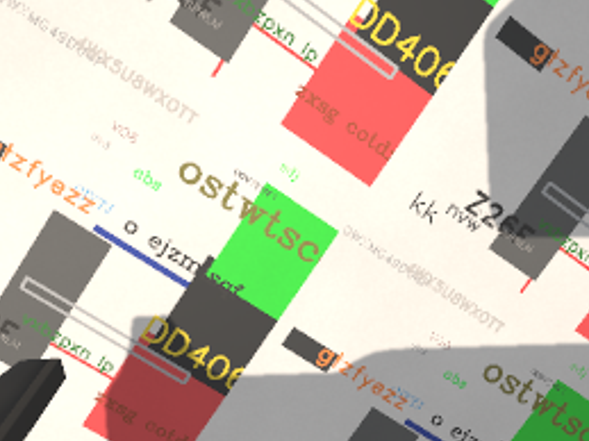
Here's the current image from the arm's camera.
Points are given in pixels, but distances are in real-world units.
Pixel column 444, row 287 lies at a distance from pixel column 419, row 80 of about 1.6 inches.
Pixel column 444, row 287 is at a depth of 5.8 inches.
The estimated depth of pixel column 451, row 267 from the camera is 5.8 inches.
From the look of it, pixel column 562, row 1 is 5.5 inches from the camera.
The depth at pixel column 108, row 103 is 5.8 inches.
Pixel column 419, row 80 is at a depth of 5.6 inches.
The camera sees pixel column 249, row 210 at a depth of 5.8 inches.
